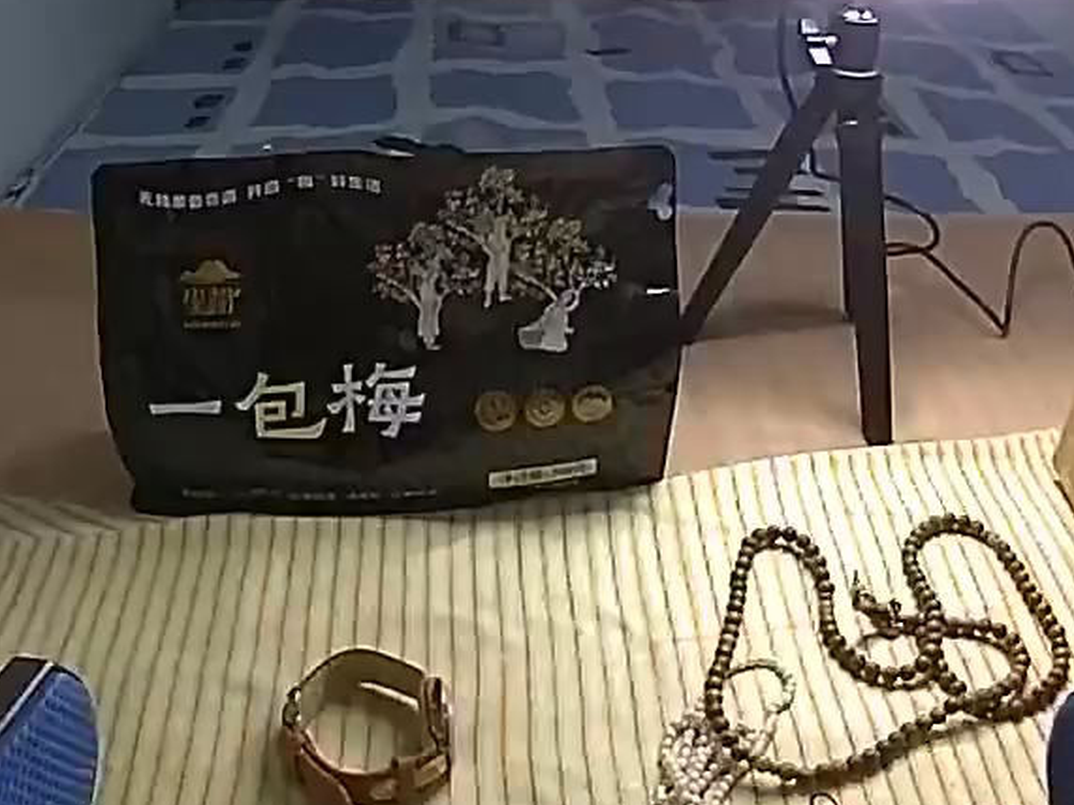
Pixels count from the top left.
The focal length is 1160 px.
Should the camera pan right to bring the black snack bag at pixel (x=311, y=328) to the centre of the shot? No
Sorting detections by x descending, would the brown-strap watch come after or before an object sitting exactly at the image centre? After
The brown-strap watch would fall on which page of a book spread, right or left, if the image is printed as-is? Left
If I pad the canvas so the black snack bag at pixel (x=311, y=328) ends up centred, which side needs the extra padding, right or left? Left
